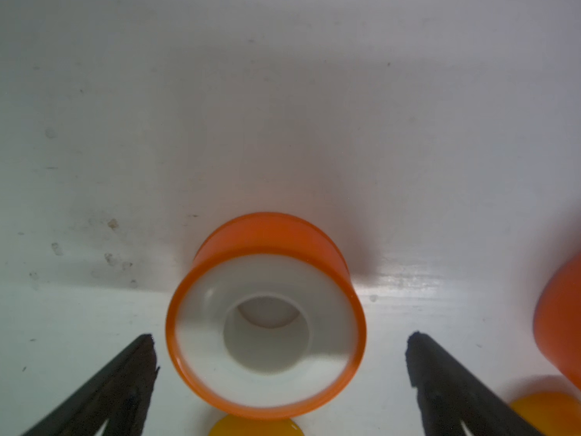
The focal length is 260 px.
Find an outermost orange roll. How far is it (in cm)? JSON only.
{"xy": [290, 337], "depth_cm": 10.2}
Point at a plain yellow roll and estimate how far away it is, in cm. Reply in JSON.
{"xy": [556, 414], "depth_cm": 12.2}
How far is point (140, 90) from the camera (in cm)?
9.2
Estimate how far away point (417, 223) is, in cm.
10.5
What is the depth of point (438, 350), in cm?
8.3
